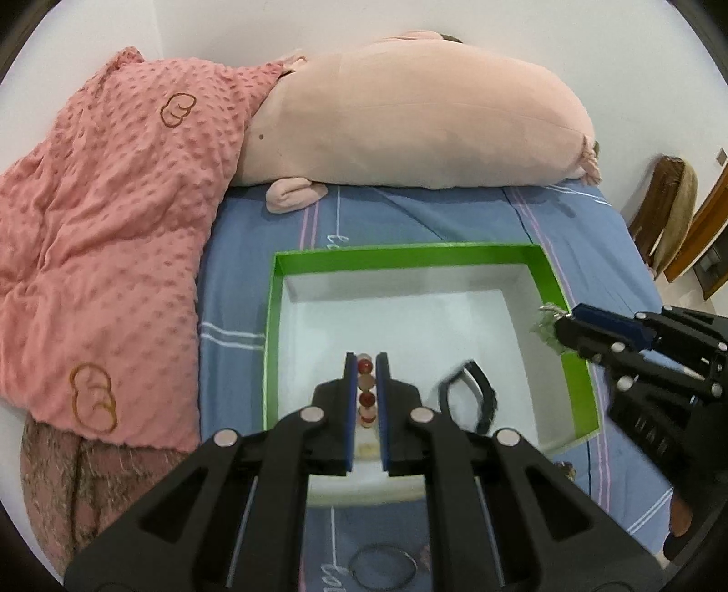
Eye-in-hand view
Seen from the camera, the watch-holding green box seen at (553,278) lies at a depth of 23.9 cm.
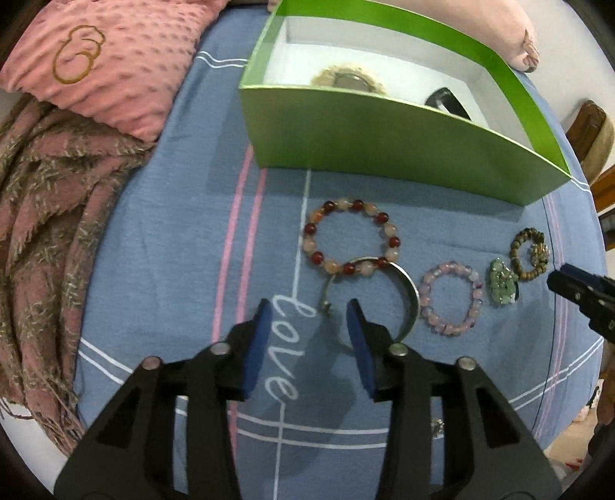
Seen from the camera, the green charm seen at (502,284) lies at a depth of 13.9 cm.
